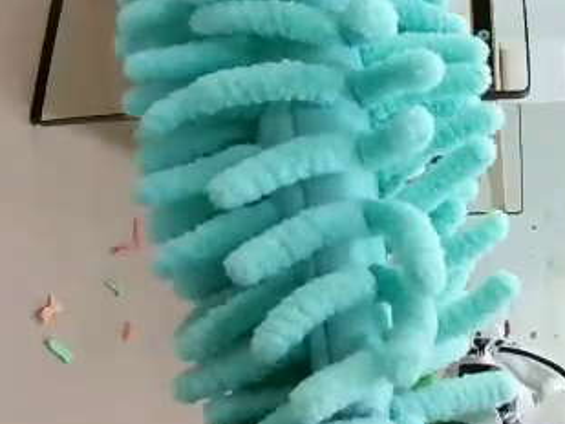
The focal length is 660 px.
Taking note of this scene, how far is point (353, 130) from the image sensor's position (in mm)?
113

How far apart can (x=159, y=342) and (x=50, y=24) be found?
1.102 feet

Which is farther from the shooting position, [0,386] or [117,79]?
[117,79]

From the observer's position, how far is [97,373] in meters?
0.566

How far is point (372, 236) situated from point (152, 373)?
23.06 inches

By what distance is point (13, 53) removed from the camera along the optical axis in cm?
46.1

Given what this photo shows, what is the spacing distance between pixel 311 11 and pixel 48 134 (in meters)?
0.439

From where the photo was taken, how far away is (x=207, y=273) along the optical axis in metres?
0.116

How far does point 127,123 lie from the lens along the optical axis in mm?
614

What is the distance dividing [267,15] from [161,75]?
0.88 inches

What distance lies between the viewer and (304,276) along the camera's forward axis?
0.111 meters

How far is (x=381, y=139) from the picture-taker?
11.1cm

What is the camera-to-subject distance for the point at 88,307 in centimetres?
55.8

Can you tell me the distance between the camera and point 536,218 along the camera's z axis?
12.364 feet

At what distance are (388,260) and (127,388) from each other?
547mm

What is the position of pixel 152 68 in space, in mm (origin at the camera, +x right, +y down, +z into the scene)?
(-24, -26, 117)

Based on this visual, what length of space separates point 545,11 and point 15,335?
9.799ft

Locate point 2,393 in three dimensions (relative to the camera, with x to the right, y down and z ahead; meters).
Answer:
(-0.207, 0.136, 0.450)

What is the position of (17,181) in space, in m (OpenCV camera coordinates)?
(-0.200, -0.021, 0.472)
